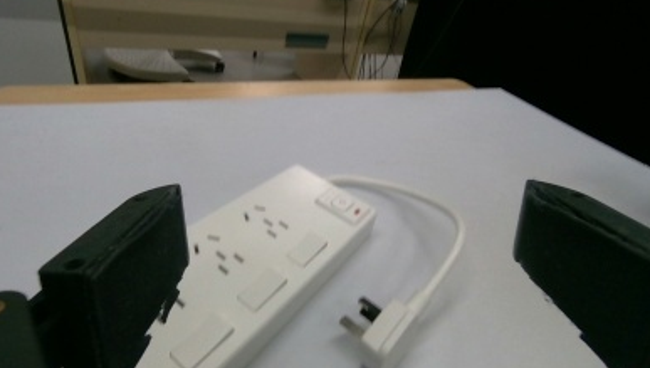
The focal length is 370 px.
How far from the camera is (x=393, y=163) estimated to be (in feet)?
1.340

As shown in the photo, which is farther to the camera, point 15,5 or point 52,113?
point 15,5

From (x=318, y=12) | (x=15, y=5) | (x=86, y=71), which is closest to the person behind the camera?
(x=15, y=5)

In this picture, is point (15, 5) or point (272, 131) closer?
point (272, 131)

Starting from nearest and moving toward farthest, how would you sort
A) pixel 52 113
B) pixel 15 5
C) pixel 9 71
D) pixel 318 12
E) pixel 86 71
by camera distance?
1. pixel 52 113
2. pixel 15 5
3. pixel 9 71
4. pixel 86 71
5. pixel 318 12

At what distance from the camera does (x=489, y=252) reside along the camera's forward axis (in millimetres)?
319

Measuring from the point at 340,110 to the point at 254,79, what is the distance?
5.337ft

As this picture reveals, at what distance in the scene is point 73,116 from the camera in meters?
0.352

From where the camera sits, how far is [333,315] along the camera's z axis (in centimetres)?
23.6

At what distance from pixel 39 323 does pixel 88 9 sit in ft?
4.715

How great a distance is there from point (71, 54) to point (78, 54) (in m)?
0.019

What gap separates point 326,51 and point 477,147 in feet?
4.325

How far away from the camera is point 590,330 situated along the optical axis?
0.073 meters

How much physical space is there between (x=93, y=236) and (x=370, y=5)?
177.7cm

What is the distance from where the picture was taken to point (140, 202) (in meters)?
0.081

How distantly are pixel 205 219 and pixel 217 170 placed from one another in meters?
0.094

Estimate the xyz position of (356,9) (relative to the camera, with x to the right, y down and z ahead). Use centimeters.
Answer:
(14.0, -77.7, 160.5)

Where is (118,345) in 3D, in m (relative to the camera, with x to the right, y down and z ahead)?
(-0.036, 0.028, 0.063)

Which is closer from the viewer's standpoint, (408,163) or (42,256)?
(42,256)

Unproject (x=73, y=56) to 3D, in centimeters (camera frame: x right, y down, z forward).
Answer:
(-84.6, -42.9, 117.7)

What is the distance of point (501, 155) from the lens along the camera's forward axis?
48.1 centimetres

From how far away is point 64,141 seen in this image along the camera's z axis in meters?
0.318

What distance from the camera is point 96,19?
3.844ft
